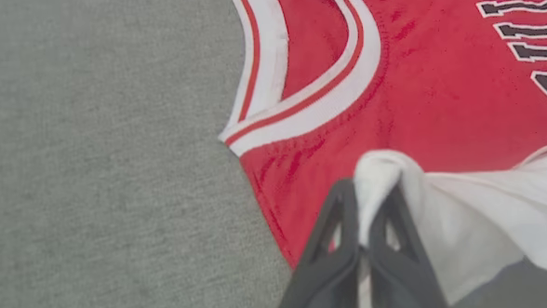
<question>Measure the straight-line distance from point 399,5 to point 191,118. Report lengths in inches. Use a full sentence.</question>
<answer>The Euclidean distance from point 399,5 to point 191,118 measures 5.3 in.</answer>
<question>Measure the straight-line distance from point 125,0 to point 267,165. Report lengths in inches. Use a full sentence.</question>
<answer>The Euclidean distance from point 125,0 to point 267,165 measures 6.3 in.</answer>
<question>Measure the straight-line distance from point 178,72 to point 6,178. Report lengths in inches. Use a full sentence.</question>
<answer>The Euclidean distance from point 178,72 to point 6,178 measures 3.6 in.</answer>
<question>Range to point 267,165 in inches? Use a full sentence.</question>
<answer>In camera coordinates, point 267,165 has a depth of 8.3 in.</answer>
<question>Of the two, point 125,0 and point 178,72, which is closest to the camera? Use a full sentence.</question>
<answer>Weighing point 125,0 against point 178,72 for camera distance, the nearer is point 178,72.</answer>
